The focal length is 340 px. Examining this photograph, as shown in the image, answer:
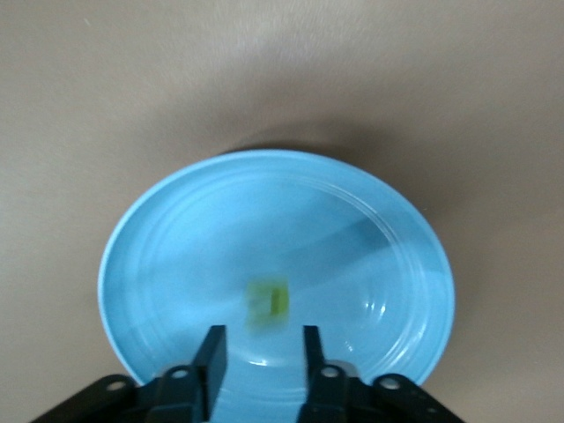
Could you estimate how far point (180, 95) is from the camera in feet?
0.56

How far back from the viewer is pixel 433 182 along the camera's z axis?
182 millimetres

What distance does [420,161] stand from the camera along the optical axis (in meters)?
0.18

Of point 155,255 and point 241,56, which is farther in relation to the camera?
point 155,255

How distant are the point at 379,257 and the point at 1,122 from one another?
0.21 meters

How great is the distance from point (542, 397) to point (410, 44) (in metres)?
0.26

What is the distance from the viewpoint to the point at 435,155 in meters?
0.18

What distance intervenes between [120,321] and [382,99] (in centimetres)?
19.3

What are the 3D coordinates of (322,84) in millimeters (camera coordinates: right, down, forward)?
(18, -64, 165)

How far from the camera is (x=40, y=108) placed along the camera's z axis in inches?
6.86

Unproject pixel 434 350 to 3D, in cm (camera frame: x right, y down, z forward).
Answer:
(8.6, 7.8, 19.5)

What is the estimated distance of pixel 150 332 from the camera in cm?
21.3

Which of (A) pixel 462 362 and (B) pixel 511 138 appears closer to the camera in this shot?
(B) pixel 511 138

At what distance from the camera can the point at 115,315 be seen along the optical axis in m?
0.20

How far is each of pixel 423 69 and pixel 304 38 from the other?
0.06 metres

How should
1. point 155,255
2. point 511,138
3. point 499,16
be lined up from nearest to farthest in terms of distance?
point 499,16, point 511,138, point 155,255

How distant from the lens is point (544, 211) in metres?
0.19

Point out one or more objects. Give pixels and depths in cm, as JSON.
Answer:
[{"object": "round blue plate", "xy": [177, 221], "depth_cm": 18.9}]
